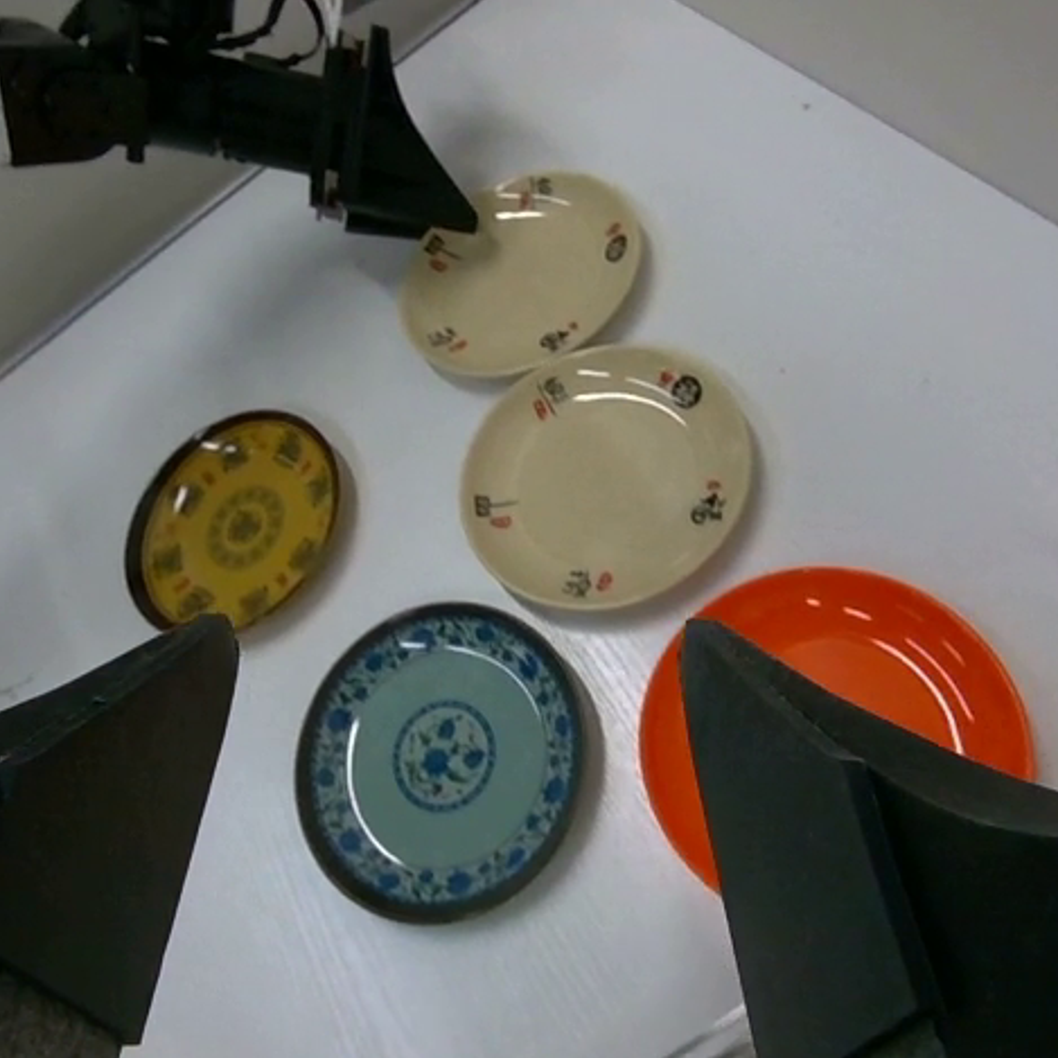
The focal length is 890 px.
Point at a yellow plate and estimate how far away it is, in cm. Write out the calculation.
Position in the image: (231, 531)
Opposite edges: (142, 614), (321, 435)
Span in the image = sqrt((321 - 142)**2 + (614 - 435)**2) = 253 px
Real span ~ 15.0 cm
Depth = focal length * real span / span in the image = 890 * 15.0 / 253 = 52.8 cm
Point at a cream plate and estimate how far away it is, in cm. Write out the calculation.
Position in the image: (501, 298)
Opposite edges: (405, 329), (635, 219)
Span in the image = sqrt((635 - 405)**2 + (329 - 219)**2) = 255 px
Real span ~ 15.4 cm
Depth = focal length * real span / span in the image = 890 * 15.4 / 255 = 53.7 cm
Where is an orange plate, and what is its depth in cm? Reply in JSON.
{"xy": [862, 632], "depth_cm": 38.4}
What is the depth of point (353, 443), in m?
0.54
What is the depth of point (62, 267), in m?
0.72
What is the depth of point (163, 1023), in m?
0.43
